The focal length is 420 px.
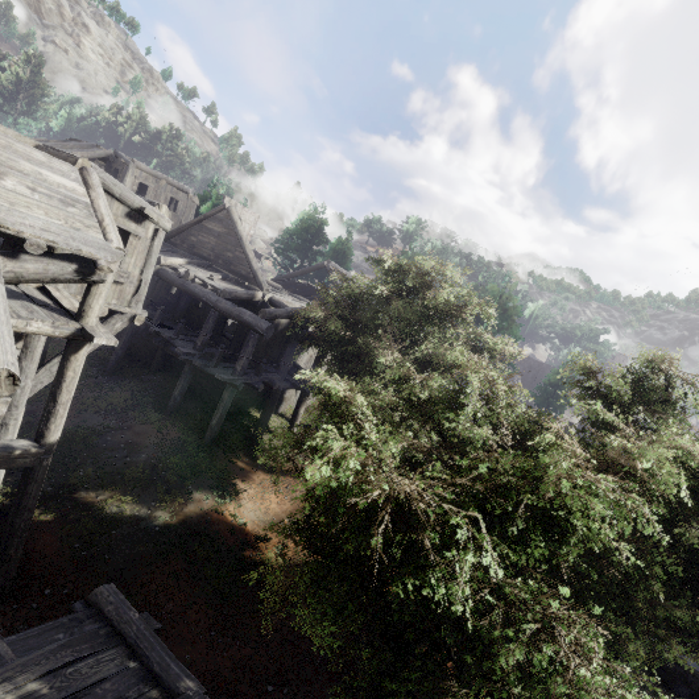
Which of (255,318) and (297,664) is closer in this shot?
(297,664)

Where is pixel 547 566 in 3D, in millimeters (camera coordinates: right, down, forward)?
(2863, 3119, 6260)

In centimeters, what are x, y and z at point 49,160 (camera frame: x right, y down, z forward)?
(-617, -390, 842)

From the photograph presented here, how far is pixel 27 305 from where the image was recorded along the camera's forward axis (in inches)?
318

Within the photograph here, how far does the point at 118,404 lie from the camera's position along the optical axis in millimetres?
16063

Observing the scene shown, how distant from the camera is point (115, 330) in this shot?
11295 mm

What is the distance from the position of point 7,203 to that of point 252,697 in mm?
10374

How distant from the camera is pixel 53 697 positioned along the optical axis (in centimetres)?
491

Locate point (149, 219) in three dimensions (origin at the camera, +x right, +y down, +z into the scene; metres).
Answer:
(-5.24, -3.43, 10.86)

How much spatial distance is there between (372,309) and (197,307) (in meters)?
9.15

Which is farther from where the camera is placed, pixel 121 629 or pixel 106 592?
pixel 106 592

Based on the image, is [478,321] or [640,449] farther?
[478,321]

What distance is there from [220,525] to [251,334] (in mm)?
6507

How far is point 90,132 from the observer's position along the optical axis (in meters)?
73.2

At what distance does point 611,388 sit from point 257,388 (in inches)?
450

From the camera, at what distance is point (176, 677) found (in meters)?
5.57

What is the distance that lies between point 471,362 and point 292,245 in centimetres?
4112

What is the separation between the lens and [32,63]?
172 feet

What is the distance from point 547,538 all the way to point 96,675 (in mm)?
5991

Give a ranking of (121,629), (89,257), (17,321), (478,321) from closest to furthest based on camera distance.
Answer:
(121,629) → (17,321) → (89,257) → (478,321)

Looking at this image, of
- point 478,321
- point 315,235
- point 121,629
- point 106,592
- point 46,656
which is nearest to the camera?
point 46,656

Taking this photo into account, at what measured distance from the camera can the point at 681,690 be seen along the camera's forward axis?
13.9 metres

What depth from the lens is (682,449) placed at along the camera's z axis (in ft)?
22.2
